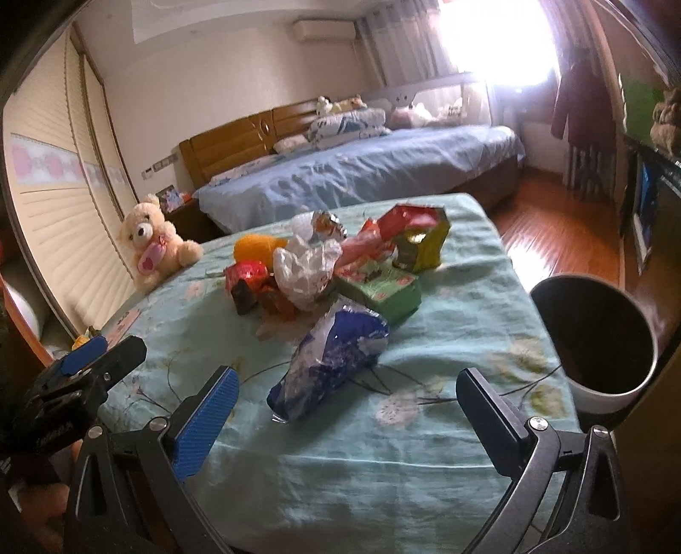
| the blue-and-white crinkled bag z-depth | 174 mm. |
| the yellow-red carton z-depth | 269 mm. |
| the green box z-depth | 237 mm. |
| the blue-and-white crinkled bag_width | 43 mm. |
